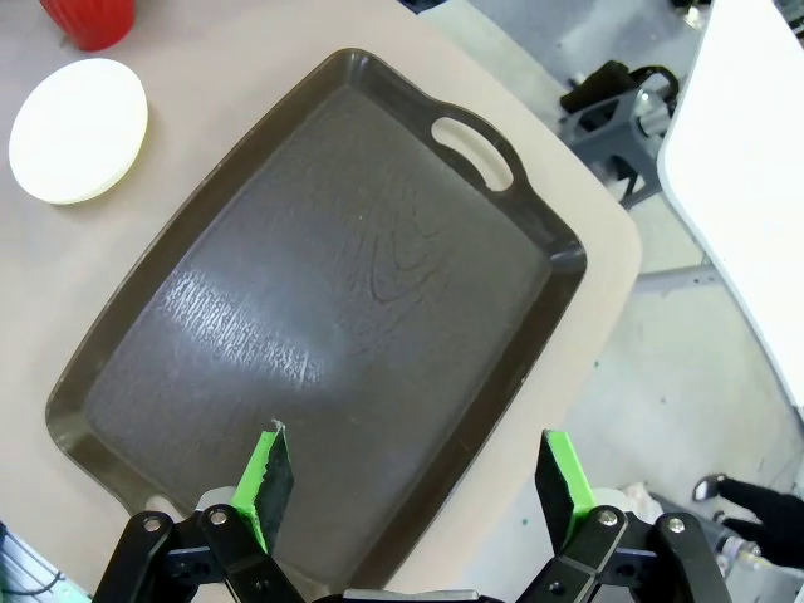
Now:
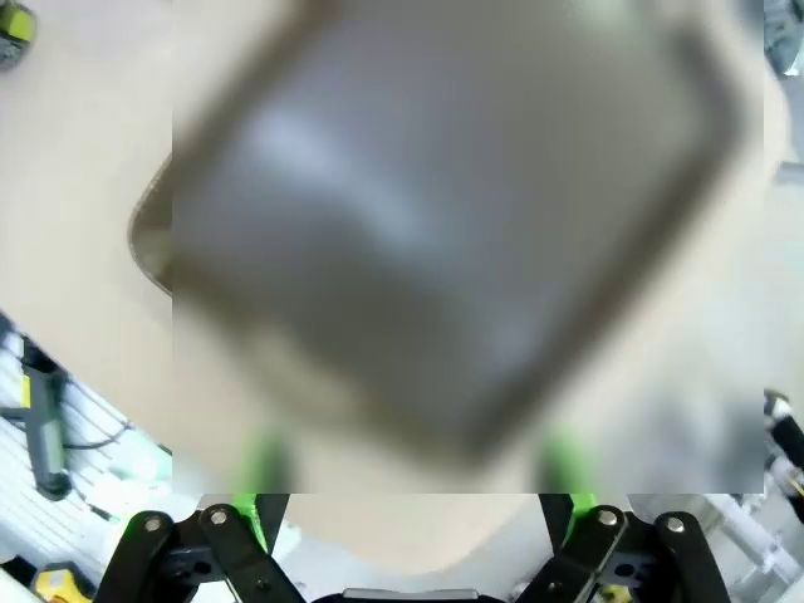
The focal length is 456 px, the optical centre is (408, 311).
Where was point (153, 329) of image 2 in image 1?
[71, 494]
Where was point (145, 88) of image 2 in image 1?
[53, 291]
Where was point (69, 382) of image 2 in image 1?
[7, 534]
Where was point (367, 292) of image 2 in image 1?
[240, 465]
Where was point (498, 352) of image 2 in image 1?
[362, 507]
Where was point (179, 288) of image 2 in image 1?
[87, 462]
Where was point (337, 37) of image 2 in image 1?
[199, 250]
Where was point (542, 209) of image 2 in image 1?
[384, 381]
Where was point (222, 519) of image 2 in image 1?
on the gripper
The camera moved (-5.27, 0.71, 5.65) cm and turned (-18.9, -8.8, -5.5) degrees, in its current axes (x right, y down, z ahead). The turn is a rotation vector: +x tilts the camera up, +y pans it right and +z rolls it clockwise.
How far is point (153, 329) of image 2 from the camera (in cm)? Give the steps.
In image 1: (71, 494)
Lens distortion: too large to triangulate
Estimated depth: about 27.2 cm
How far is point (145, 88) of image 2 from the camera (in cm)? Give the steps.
In image 1: (53, 291)
Lens distortion: too large to triangulate
Estimated depth: about 22.6 cm
